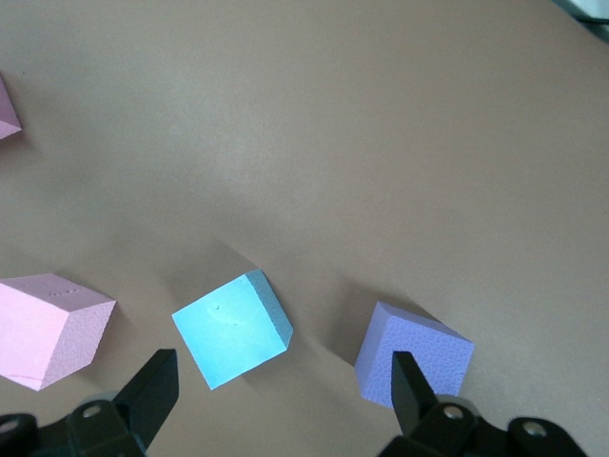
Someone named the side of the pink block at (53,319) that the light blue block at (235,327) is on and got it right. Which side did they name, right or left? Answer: Right
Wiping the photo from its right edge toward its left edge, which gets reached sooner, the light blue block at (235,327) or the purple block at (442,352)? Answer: The purple block
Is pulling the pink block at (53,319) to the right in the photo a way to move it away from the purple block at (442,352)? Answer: No
